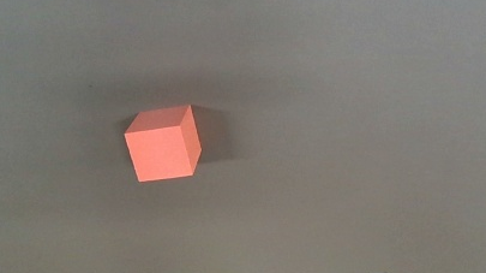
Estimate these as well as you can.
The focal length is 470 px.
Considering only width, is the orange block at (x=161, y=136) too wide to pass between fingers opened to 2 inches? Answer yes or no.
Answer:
Yes
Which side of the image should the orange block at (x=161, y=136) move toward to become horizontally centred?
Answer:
Right
